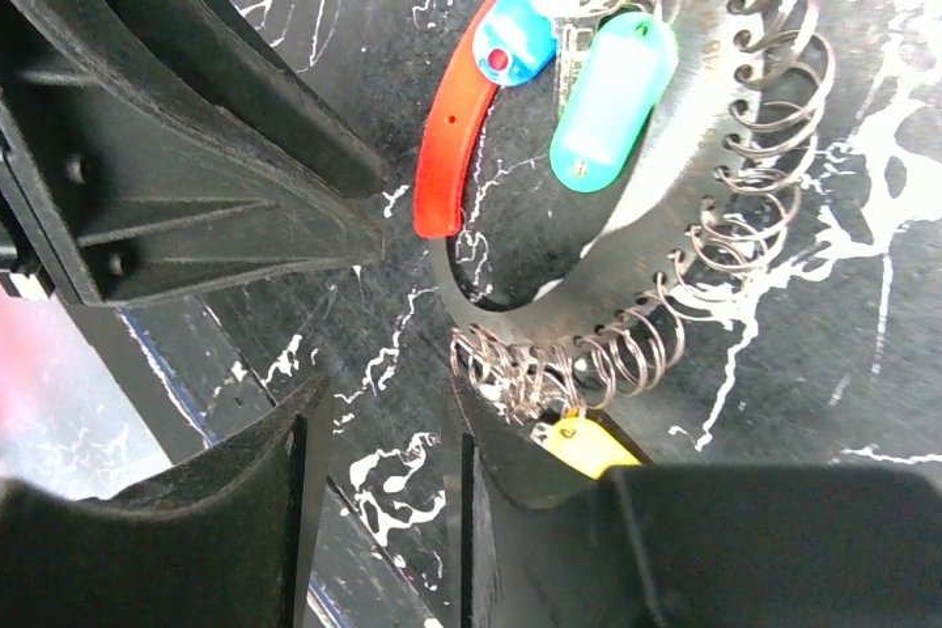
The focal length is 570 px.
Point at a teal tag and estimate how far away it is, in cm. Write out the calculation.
Pixel: (626, 75)
Opposite edges: (576, 84), (646, 119)
Span in the image = sqrt((646 - 576)^2 + (119 - 84)^2) = 78 px
True span: about 2.2 cm
Depth = focal length * true span / span in the image = 570 * 2.2 / 78 = 16.1 cm
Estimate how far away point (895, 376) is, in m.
0.142
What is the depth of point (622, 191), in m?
0.167
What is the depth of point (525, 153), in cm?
18.1
